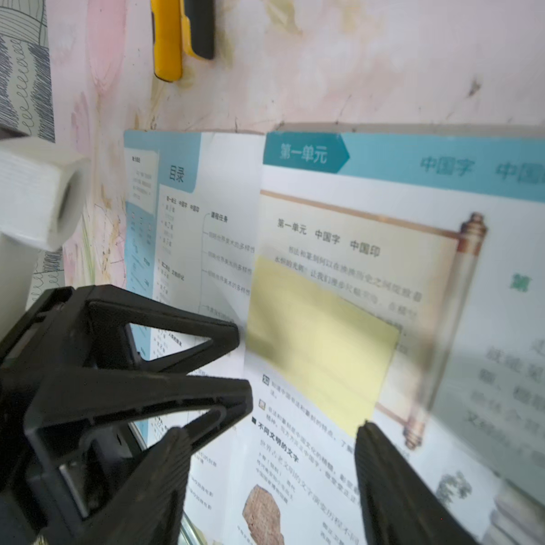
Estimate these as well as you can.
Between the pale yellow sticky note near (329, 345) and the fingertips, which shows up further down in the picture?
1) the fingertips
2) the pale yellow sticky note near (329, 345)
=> 1) the fingertips
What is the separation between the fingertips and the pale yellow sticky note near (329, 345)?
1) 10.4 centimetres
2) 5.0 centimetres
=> 2) 5.0 centimetres
